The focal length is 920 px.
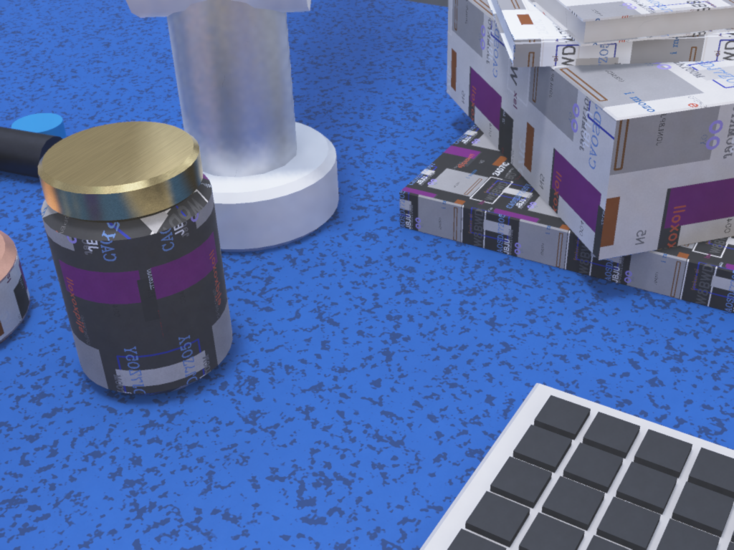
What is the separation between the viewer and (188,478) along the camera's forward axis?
1.131 ft

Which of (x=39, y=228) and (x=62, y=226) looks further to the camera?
(x=39, y=228)

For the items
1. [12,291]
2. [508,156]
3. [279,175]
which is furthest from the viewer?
[508,156]

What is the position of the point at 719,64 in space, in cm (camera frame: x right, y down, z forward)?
(16.5, -9.8, 42.8)

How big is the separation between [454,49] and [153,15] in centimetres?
19.7

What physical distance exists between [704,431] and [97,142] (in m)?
0.264

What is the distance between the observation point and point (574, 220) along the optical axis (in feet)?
1.433

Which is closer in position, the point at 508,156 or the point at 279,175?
the point at 279,175

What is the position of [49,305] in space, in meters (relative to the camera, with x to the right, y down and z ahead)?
(-0.154, 0.015, 0.443)

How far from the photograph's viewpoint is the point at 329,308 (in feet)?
1.424

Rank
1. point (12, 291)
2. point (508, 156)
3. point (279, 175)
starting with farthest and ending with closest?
point (508, 156)
point (279, 175)
point (12, 291)

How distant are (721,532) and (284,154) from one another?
0.284m

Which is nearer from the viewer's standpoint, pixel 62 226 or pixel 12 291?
pixel 62 226

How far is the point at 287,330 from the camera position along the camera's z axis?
0.420m

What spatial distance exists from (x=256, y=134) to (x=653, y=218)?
19.7cm

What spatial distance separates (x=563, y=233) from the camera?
445 millimetres

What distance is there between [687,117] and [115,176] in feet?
0.778

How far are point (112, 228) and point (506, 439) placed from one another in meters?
0.165

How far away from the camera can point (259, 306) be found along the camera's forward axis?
1.435ft

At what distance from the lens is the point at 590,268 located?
0.447 meters

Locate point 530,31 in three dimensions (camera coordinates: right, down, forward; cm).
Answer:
(7.8, -11.6, 43.6)

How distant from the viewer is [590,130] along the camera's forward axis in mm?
405

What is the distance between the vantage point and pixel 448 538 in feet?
0.982
